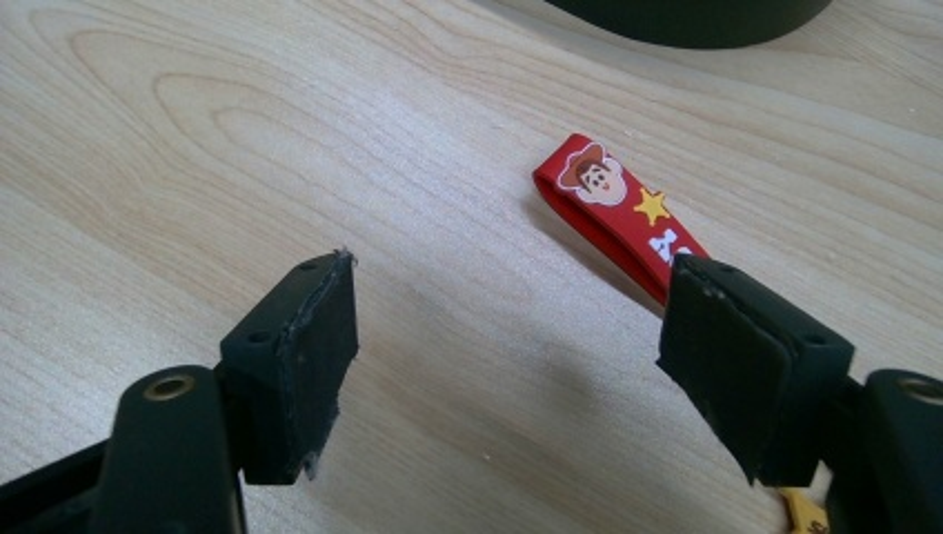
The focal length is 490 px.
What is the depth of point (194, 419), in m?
0.059
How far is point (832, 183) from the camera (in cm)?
14.9
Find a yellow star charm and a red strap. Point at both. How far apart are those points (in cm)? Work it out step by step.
Yellow star charm: at (652, 201), depth ≈ 12.6 cm
Red strap: at (601, 199), depth ≈ 12.4 cm
Gap in the image plane ≈ 1.4 cm
Depth gap = 12.6 - 12.4 = 0.2 cm
Total distance = √(gap in the image plane² + depth gap²) = √(1.4² + 0.2²) = 1.4 cm
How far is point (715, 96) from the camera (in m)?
0.156
